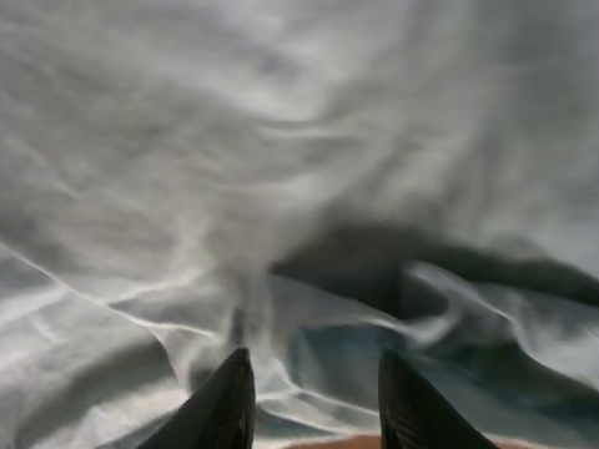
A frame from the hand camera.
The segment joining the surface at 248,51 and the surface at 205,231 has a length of 2 inches.
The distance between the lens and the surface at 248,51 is 3 inches.
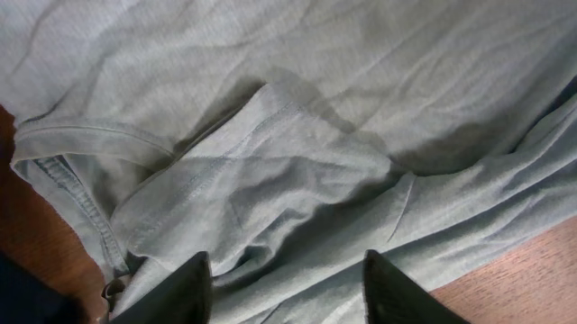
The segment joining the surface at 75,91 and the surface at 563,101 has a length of 12 inches.
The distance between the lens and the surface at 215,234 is 7 inches.
